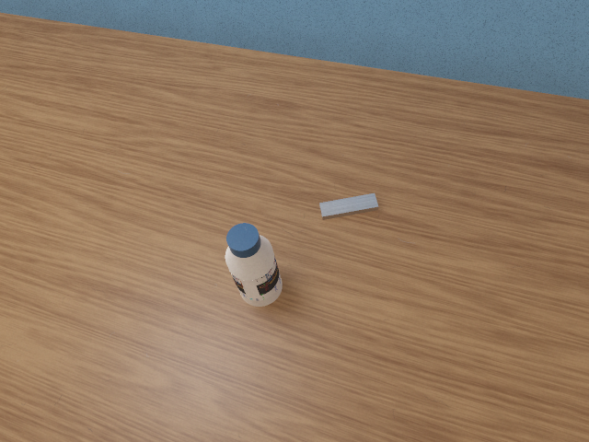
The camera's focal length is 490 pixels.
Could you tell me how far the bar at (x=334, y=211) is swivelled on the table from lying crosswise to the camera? ~8°
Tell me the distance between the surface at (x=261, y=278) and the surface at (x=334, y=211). ~141 mm
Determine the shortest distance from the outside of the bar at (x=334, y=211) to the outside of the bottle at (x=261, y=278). ~84 mm
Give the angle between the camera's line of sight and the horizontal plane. ~56°
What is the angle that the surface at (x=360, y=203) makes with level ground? ~0°
